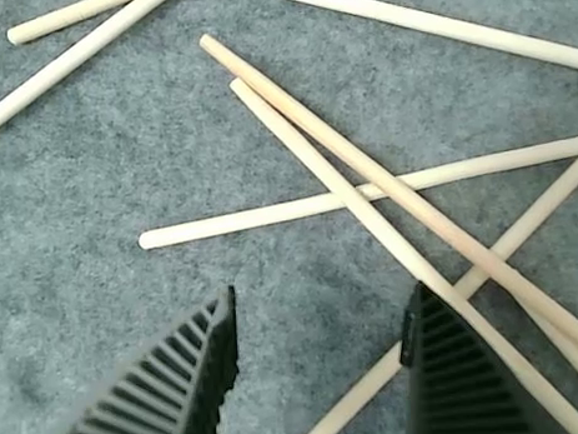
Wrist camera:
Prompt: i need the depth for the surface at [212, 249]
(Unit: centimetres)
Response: Maybe 16.5 cm.

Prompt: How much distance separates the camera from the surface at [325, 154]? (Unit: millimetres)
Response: That's 169 mm.

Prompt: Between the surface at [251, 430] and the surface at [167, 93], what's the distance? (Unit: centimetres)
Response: It comes to 10.5 cm.

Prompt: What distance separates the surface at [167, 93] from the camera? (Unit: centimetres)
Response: It's roughly 18.0 cm from the lens.

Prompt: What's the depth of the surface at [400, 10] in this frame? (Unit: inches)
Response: Estimated at 7.0 in.

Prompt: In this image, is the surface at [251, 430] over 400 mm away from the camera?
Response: no

